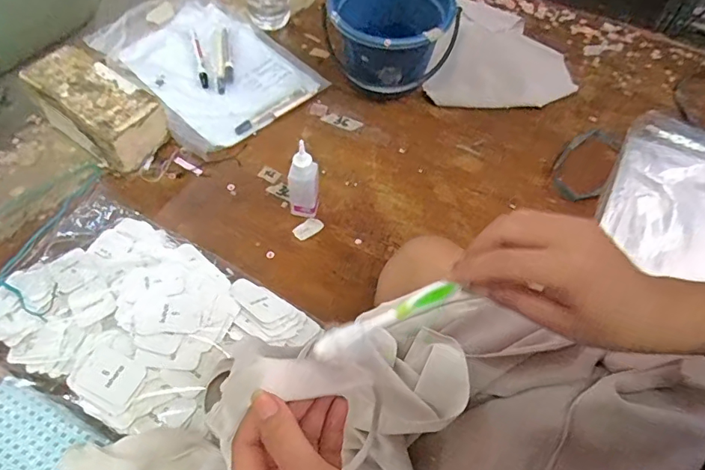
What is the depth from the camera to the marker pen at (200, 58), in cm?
84.9
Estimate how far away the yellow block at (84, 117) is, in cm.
73.9
